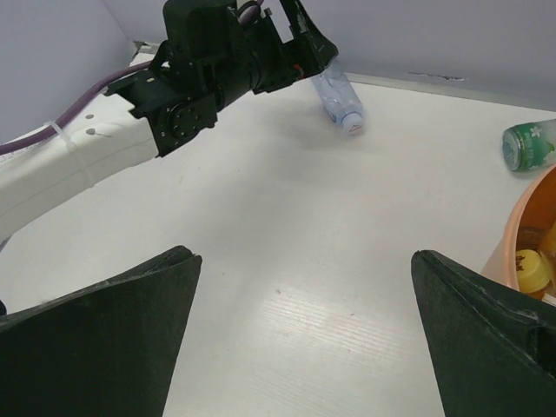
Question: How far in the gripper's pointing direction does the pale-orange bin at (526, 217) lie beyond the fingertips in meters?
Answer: 0.097

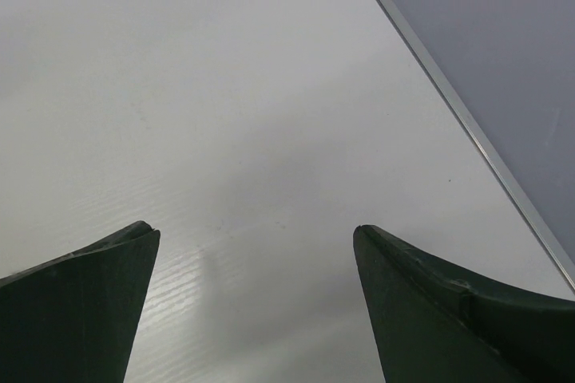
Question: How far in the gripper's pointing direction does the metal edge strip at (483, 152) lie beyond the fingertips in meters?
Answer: 0.101

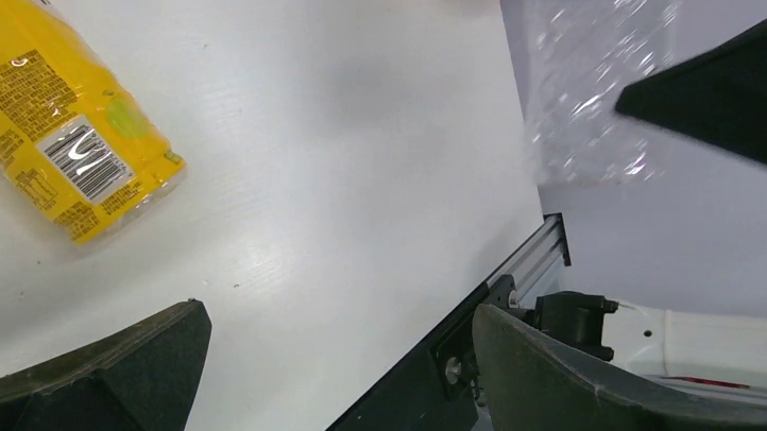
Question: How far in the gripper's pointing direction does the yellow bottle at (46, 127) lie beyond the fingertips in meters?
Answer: 0.078

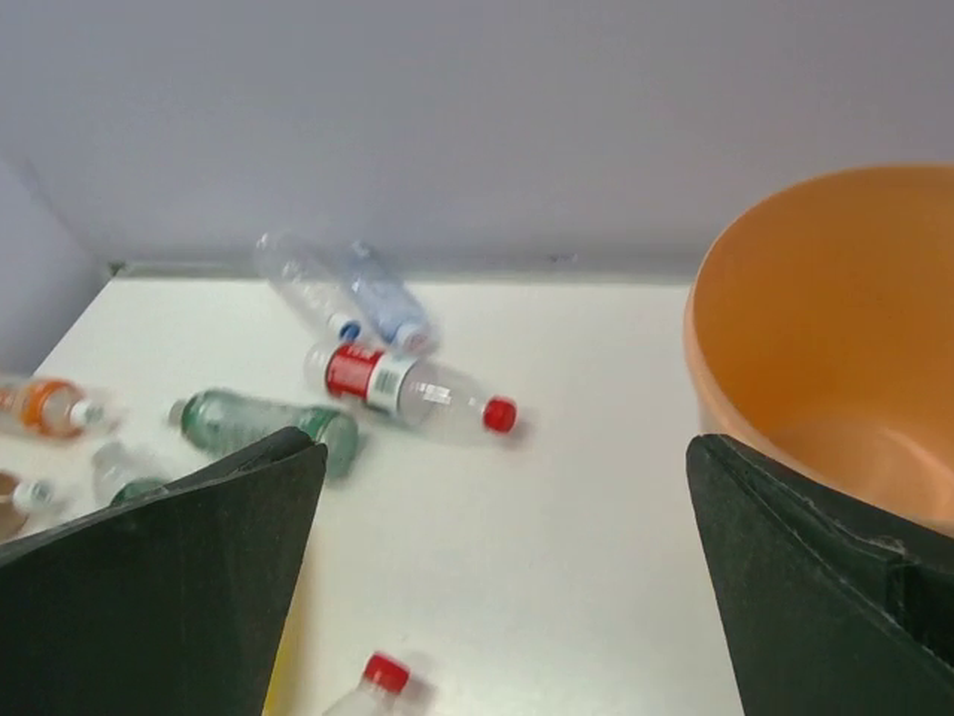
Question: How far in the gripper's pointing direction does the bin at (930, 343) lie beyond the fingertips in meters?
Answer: 0.216

